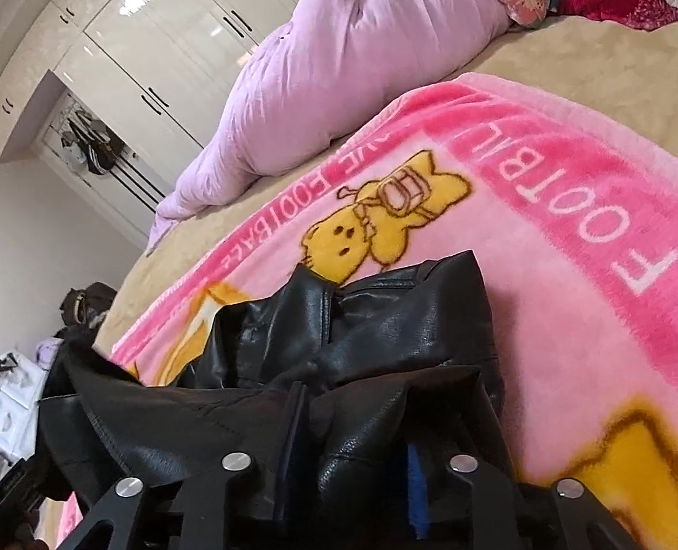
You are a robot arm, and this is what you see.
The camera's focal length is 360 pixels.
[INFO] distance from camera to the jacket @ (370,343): 21 cm.
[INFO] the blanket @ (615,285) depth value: 16 cm.
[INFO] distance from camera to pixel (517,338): 19 cm.
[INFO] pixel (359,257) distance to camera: 36 cm.
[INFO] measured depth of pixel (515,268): 22 cm.
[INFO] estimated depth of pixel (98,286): 217 cm.
